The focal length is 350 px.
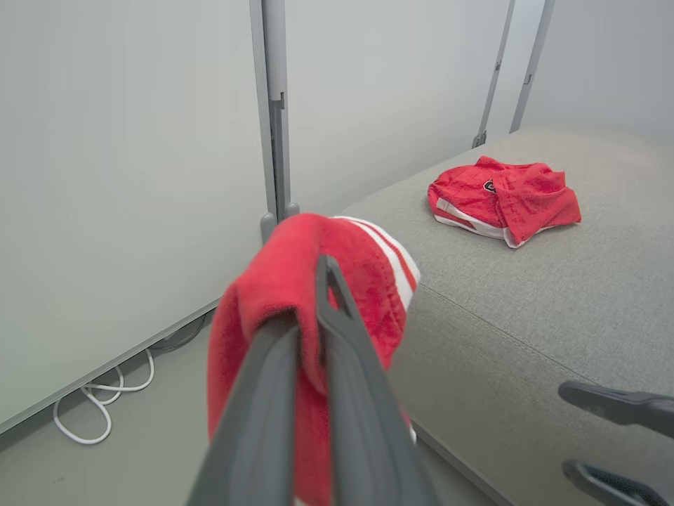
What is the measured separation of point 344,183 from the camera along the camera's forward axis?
973mm

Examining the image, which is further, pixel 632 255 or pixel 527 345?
pixel 632 255

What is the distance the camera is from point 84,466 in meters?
0.562

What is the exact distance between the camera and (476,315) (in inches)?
16.28

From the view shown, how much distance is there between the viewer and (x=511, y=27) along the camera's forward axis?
1.283m

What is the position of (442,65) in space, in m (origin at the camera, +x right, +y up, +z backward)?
(0.335, 0.597, -1.079)

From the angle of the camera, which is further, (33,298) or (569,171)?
(569,171)

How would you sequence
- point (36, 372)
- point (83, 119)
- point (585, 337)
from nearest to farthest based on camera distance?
point (585, 337), point (83, 119), point (36, 372)

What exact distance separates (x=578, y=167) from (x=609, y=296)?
1.383ft

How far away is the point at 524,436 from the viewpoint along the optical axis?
386mm

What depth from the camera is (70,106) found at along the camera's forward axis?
17.37 inches

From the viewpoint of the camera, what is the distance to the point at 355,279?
0.359 feet

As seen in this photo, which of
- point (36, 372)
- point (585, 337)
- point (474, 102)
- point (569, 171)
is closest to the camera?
point (585, 337)

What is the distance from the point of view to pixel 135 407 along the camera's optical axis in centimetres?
65.6

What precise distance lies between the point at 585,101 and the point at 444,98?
1.783 ft

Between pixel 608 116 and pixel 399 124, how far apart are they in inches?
31.57

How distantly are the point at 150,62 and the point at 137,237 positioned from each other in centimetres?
29.1

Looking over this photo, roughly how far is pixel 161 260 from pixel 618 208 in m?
0.805

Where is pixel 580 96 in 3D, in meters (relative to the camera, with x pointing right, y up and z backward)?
(0.894, 0.573, -1.256)

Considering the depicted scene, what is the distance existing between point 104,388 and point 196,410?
206 mm

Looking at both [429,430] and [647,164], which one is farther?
[647,164]

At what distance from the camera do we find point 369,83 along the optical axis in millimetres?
867

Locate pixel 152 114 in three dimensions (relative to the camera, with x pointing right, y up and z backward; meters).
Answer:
(-0.296, 0.224, -0.526)
